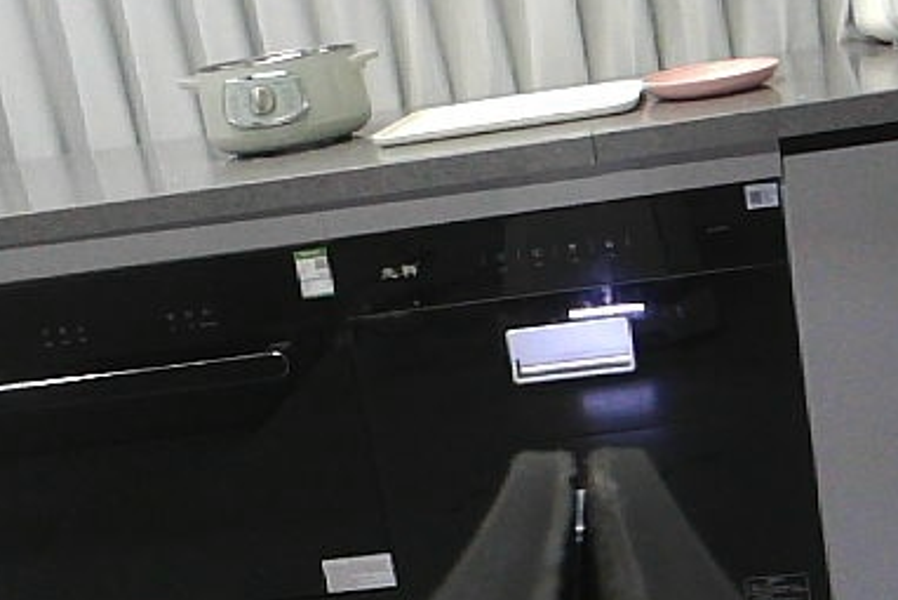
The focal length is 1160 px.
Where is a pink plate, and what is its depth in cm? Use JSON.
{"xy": [701, 81], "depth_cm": 154.0}
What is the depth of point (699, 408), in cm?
152.2
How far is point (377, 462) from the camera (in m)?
1.580
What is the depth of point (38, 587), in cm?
167.2
